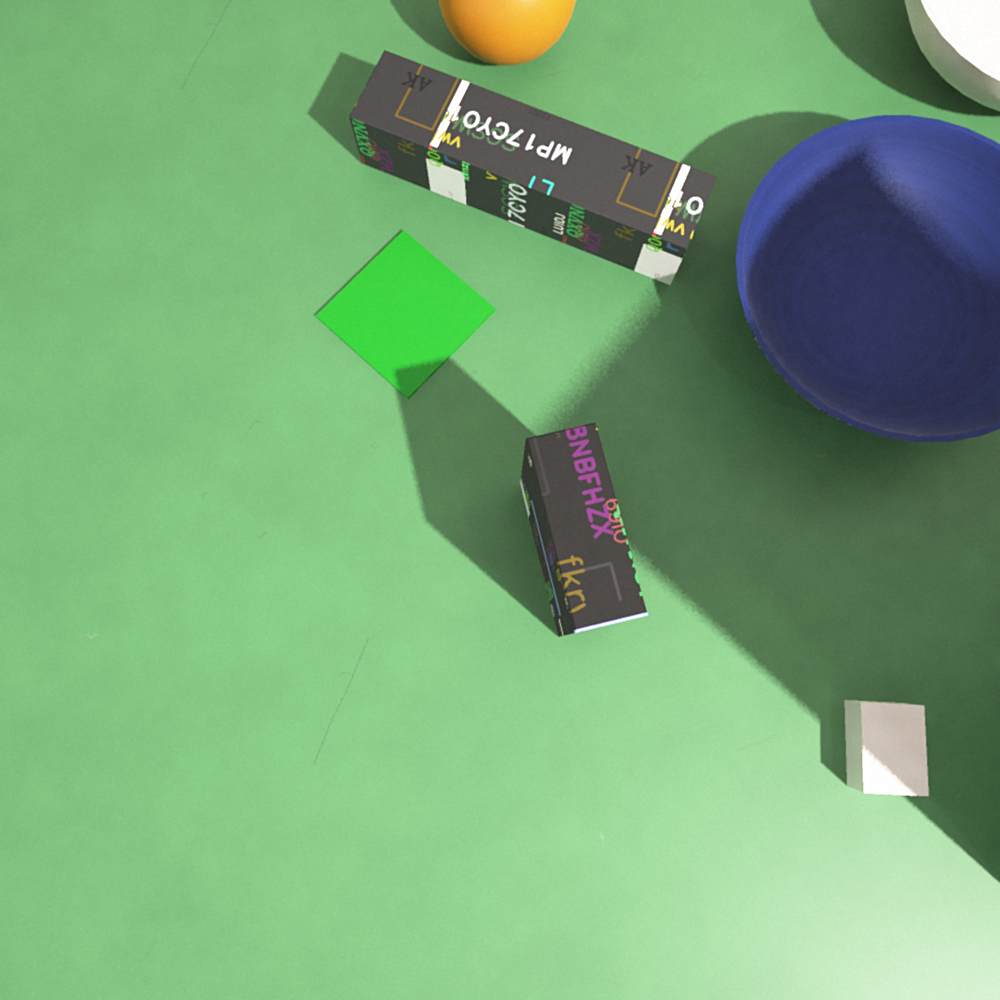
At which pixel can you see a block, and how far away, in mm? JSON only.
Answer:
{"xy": [886, 748], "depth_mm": 350}

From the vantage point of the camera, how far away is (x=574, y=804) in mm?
362

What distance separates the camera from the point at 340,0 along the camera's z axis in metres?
0.445

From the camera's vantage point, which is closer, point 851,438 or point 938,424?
point 938,424

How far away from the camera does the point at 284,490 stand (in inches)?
15.36

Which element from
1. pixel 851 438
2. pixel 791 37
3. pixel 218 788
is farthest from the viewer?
pixel 791 37

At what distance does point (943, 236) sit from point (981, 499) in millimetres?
138

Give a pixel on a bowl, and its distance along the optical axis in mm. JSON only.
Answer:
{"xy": [881, 275], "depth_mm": 408}

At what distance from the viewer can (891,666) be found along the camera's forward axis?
374 millimetres

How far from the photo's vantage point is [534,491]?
0.323m

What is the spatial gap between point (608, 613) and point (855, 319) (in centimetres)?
22.5

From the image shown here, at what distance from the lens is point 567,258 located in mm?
414

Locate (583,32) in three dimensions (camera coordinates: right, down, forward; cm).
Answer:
(4.7, -26.4, 44.1)

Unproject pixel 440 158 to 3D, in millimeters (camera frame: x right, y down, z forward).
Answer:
(-30, -170, 388)

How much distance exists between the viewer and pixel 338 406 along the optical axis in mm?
398

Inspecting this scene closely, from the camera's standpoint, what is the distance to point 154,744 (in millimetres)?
367

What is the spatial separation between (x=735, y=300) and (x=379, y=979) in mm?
369

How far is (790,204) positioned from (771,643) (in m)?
0.220

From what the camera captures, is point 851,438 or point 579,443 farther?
point 851,438
